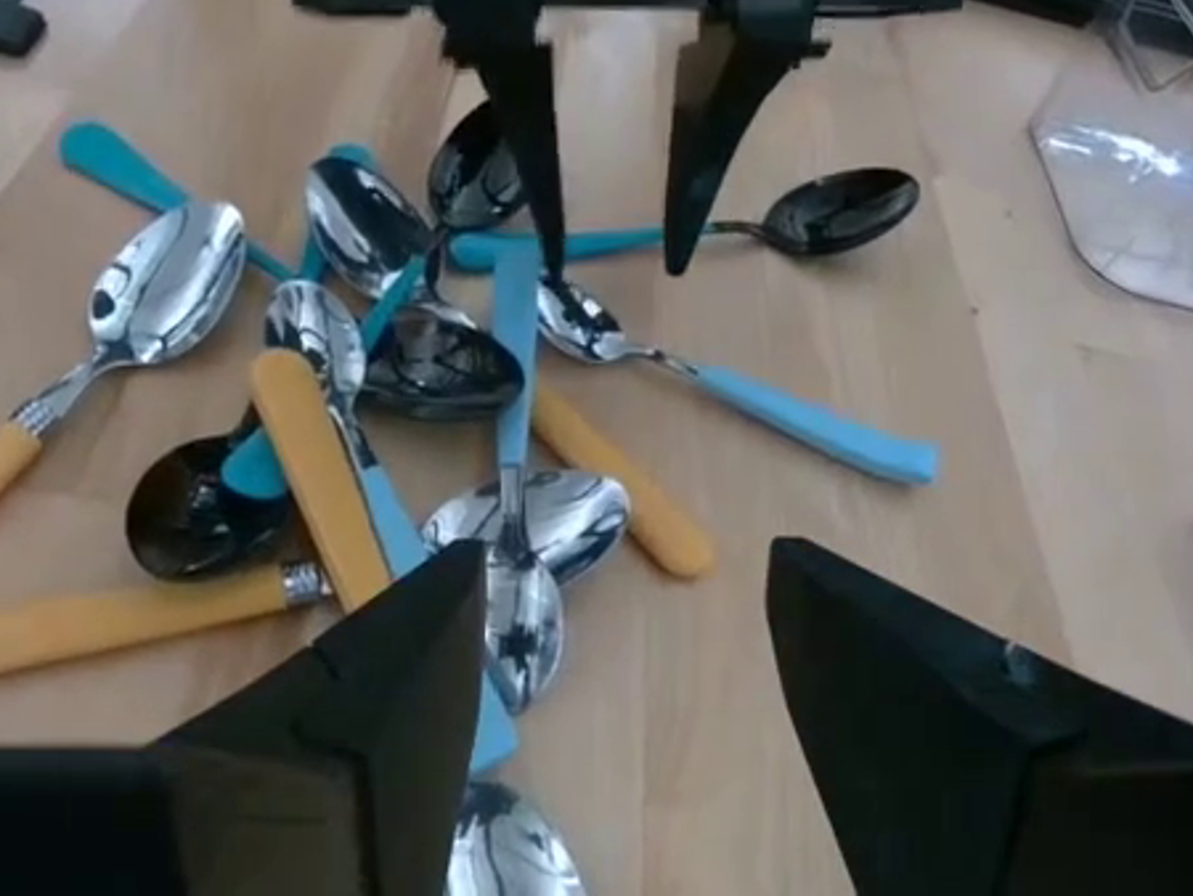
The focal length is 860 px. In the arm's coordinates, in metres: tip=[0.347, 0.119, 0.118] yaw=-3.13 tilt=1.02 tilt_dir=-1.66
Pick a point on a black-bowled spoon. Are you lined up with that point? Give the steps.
Black-bowled spoon: at (833, 213)
Spot straight below the gripper: (510, 801)
Gap right in the image: about 0.128 m
Gap up in the image: about 0.231 m
Image right, in the arm's axes = (cos(yaw), sin(yaw)) = (cos(-3.13), sin(-3.13)) = (-1.000, -0.012)
Image up, in the arm's axes = (-sin(yaw), cos(yaw)) = (0.012, -1.000)
Move = gap right * image right + gap up * image up = 0.128 * (-1.000, -0.012) + 0.231 * (0.012, -1.000) = (-0.125, -0.233) m
New position = tip + move = (0.347, 0.119) + (-0.125, -0.233) = (0.222, -0.114) m
Distance to move = sqrt((-0.125)^2 + (-0.233)^2) = 0.264 m
Lined up (within 0.02 m)? 0.264 >= 0.02, so no
